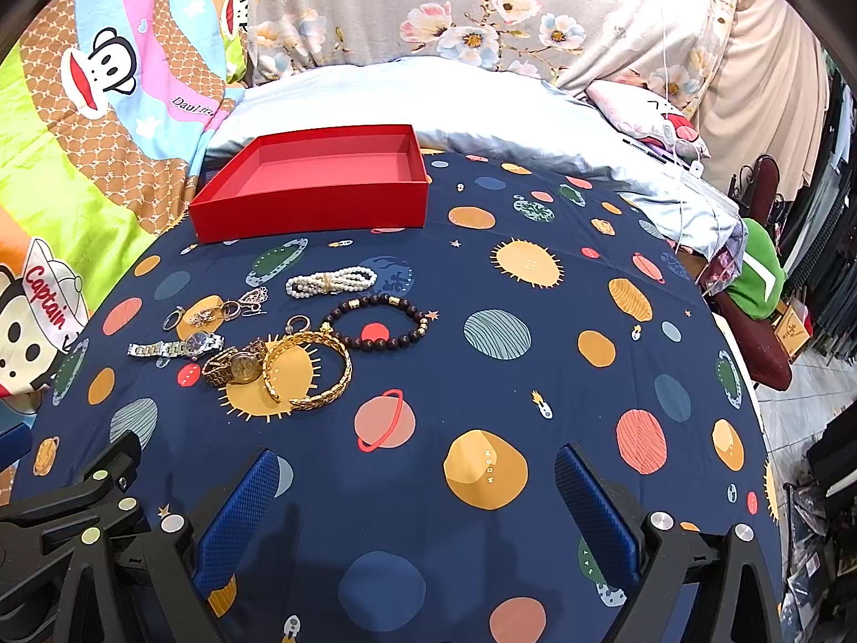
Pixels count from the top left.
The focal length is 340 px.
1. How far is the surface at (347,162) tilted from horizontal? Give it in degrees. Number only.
3
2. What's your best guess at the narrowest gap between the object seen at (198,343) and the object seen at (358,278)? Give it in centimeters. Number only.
6.0
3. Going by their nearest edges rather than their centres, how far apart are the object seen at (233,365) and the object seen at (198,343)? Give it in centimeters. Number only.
1.4
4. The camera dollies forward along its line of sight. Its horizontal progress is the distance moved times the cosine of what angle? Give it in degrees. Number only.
47
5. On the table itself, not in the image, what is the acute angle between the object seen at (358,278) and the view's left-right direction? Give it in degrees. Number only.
14
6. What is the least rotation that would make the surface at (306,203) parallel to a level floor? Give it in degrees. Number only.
89
